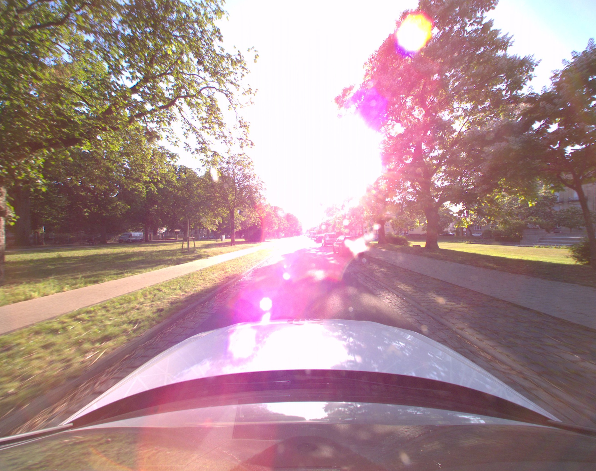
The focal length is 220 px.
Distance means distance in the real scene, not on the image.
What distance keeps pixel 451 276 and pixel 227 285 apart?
7407mm

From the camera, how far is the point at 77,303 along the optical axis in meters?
4.68

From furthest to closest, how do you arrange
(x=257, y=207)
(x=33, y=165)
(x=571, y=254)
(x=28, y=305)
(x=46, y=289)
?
(x=257, y=207) > (x=571, y=254) > (x=33, y=165) > (x=46, y=289) > (x=28, y=305)

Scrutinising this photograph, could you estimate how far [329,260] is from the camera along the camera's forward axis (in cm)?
1367

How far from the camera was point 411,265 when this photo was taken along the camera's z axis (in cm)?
1021

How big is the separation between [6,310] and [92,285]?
228 centimetres

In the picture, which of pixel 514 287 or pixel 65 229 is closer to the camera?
pixel 514 287

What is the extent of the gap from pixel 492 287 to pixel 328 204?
124 ft

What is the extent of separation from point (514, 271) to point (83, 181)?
17461 mm

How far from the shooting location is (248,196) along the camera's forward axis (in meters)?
23.8

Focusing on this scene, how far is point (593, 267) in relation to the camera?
6705 millimetres

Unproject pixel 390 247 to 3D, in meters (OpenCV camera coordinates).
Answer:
(8.13, 1.17, 20.46)

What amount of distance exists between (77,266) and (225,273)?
6973 millimetres

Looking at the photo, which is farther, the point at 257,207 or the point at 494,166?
the point at 257,207

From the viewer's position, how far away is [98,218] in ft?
108

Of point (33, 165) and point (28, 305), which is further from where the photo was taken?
point (33, 165)

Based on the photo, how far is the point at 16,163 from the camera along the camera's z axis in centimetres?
543

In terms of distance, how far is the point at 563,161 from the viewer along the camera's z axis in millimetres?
8976

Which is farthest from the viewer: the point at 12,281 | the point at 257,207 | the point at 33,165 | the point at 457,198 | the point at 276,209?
the point at 276,209

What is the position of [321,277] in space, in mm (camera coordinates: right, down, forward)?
(708, 1558, 8095)

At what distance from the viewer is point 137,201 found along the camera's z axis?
26945mm

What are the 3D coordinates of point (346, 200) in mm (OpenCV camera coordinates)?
(7954, -5968, 40074)

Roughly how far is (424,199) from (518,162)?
15.0 ft
